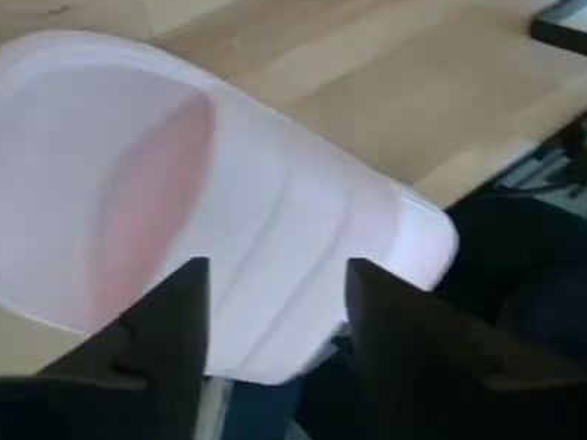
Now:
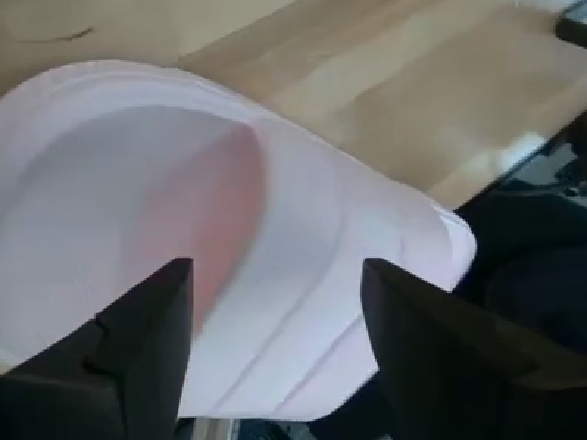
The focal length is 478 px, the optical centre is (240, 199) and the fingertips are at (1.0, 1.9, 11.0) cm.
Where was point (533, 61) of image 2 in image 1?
[513, 61]
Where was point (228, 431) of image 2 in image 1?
[218, 393]
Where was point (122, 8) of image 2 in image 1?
out of view
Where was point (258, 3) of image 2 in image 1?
out of view
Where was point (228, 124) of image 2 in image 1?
[183, 89]
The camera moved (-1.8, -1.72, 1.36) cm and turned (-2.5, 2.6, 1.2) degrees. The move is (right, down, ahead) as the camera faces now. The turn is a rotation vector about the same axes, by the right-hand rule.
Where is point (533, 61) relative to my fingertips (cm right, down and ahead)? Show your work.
Match in image 1: (513, 61)
Lens distortion: small
Without the rotation = (513, 61) rotated by (2.5, -2.6, -1.2) degrees = (485, 36)
Shift in x = 485 − 533 = -48 px
Pixels from centre = 485 − 240 = 245 px
Depth = (focal length × move right − pixels from centre × move ahead) ÷ shift = (478 × (-1.8) − 245 × 1.36) ÷ (-48) = (-860.4 − 333.2) ÷ (-48) = -1193.6 ÷ (-48) = 24.9 cm
Right of the camera ≈ 15.5 cm
Down from the camera ≈ -7.3 cm
From the fingertips = (right, down, depth) − fingertips = (15.5, -7.3, 24.9) − (1.0, 1.9, 11.0) = (14.5, -9.2, 13.9) cm
Is that point where the fingertips would close? no
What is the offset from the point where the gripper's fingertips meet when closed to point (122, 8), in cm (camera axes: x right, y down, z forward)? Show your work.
Match in image 1: out of view, so can't triangulate
Estimated depth ≈ 11.1 cm
Right of the camera = (x − centre x) × depth ÷ focal length = (122 − 240) × 11.1 ÷ 478 = -2.7 cm
Down from the camera = (y − centre y) × depth ÷ focal length = (8 − 199) × 11.1 ÷ 478 = -4.4 cm
From the fingertips = (right, down, depth) − fingertips = (-2.7, -4.4, 11.1) − (1.0, 1.9, 11.0) = (-3.7, -6.3, 0.1) cm
Is that point where the fingertips would close? no
